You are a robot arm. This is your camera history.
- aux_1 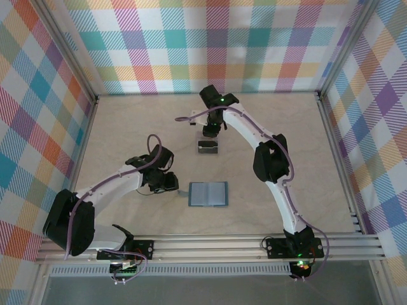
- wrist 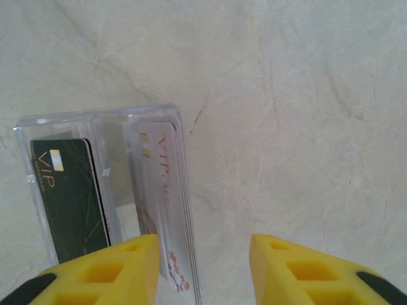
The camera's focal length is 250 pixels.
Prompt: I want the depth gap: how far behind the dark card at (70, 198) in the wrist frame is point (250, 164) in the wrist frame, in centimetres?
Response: 6.4

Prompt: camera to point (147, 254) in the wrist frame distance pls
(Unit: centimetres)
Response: 7.7

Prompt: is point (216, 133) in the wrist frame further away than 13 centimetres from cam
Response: Yep.

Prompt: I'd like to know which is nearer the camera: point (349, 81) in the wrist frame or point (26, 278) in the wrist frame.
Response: point (26, 278) in the wrist frame

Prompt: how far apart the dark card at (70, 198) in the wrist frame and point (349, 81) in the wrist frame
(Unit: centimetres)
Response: 20.8

